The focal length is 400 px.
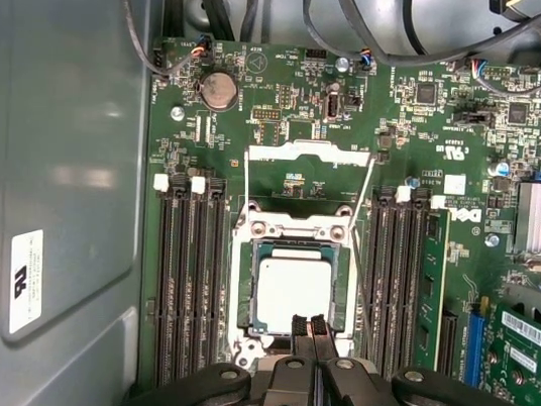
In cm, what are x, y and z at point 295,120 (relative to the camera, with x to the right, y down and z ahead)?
(1.5, -4.9, 24.0)

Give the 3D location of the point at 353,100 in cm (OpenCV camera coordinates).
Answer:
(4.9, -6.0, 23.2)

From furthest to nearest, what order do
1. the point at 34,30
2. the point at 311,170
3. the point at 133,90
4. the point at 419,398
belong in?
the point at 311,170, the point at 133,90, the point at 34,30, the point at 419,398

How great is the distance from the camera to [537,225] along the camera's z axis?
23.2 centimetres

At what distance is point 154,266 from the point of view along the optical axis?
0.802ft

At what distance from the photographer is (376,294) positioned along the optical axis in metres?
0.245

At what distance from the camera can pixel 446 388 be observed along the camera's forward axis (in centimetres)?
10.0

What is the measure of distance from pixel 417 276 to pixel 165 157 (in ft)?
0.553

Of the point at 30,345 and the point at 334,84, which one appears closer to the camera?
the point at 30,345

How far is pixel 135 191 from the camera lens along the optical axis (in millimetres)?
234

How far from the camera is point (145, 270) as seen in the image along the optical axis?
244 mm

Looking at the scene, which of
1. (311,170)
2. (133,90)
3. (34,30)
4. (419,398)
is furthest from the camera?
(311,170)

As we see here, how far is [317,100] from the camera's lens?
239mm

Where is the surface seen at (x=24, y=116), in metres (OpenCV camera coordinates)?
(-0.077, -0.027, 0.127)

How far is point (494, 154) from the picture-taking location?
24.1 cm

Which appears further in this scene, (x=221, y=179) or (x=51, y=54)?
(x=221, y=179)

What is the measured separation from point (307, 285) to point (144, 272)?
0.098 meters

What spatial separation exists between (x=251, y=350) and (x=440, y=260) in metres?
0.123

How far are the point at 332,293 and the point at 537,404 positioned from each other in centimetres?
11.6

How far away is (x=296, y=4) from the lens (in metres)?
0.249

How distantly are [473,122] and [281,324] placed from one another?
0.169 m

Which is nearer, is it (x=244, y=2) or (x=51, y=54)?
(x=51, y=54)

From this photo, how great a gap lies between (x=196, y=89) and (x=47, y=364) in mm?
154
